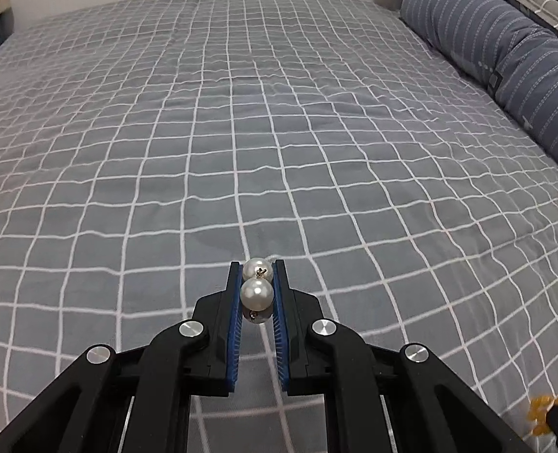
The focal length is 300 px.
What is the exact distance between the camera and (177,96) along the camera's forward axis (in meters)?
0.41

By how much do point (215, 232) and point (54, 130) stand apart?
0.32 metres

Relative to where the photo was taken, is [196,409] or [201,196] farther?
[201,196]

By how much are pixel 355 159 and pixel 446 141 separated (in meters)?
0.18

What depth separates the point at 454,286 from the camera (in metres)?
0.23

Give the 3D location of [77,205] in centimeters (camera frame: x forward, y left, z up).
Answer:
(24.2, 19.4, 1.7)

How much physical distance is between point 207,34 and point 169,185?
0.56 meters

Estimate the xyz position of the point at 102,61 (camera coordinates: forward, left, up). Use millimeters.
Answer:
(509, 393, 364)

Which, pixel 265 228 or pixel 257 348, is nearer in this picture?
pixel 257 348

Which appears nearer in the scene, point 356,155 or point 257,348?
point 257,348

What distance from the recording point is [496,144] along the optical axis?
40.7 cm

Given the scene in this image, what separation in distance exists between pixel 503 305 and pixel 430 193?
14.6 centimetres

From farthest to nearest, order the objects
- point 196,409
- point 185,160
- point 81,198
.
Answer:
point 185,160, point 81,198, point 196,409

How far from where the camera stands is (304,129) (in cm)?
36.7

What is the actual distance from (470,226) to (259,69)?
0.43 m

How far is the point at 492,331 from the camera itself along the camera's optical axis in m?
0.20

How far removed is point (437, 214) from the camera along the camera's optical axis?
0.919 ft

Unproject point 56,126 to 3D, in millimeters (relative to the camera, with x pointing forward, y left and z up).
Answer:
(338, 332, 144)

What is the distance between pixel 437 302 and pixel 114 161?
1.139 ft

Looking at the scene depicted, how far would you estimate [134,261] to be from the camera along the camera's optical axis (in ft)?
0.71

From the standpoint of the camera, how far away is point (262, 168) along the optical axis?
0.30 meters

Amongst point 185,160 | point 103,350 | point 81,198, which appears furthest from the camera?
point 185,160

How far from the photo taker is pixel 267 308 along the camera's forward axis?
111 millimetres
